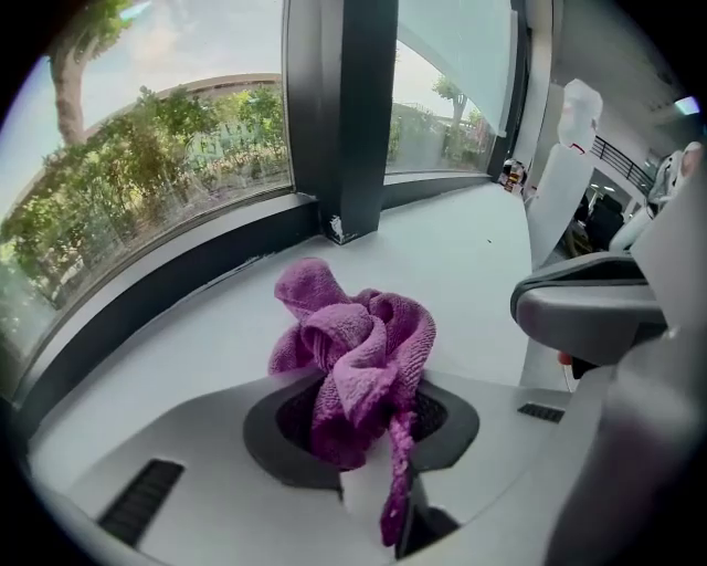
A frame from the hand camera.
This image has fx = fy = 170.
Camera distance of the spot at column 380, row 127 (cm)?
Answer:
14.8 cm
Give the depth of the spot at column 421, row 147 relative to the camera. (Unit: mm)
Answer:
413 mm
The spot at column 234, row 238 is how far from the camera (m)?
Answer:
0.158 m
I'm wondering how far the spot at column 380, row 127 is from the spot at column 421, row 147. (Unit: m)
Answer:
0.398 m
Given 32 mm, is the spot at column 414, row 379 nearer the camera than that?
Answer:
nope
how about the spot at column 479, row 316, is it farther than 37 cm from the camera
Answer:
nope
